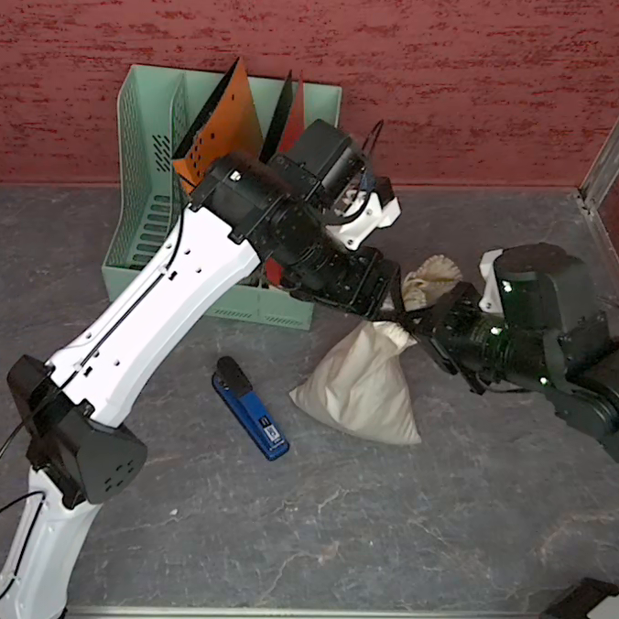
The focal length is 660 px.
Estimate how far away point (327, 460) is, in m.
0.910
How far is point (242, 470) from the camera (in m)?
0.900
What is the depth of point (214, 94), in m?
0.920
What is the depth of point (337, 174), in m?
0.598
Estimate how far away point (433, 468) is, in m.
0.905
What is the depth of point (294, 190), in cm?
53.2
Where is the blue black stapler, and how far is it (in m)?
(252, 411), 0.913 m
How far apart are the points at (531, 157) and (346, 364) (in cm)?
65.0
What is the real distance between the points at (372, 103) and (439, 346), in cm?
60.7
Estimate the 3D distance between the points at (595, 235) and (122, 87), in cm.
89.5
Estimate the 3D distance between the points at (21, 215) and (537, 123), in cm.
92.3
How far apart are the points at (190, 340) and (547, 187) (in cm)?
73.3
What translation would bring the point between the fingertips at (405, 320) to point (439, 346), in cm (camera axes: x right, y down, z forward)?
0.8, 1.4, -10.1
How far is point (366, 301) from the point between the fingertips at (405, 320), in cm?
10.3
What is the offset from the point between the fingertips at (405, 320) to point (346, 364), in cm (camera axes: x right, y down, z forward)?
-5.3, 6.1, 7.1
